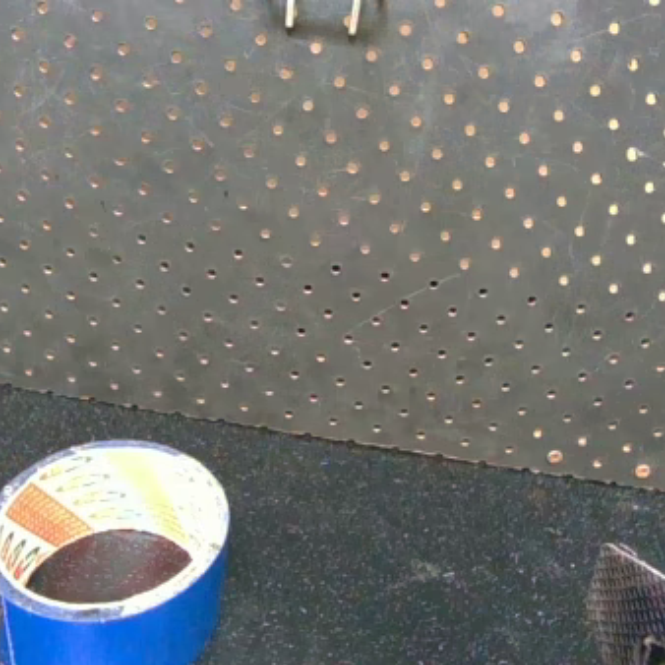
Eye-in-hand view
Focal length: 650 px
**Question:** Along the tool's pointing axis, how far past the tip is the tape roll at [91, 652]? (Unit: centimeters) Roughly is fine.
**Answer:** 7 cm

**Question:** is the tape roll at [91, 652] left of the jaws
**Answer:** yep

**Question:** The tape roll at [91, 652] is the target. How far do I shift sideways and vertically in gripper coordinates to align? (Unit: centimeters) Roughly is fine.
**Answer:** left 7 cm / down 11 cm

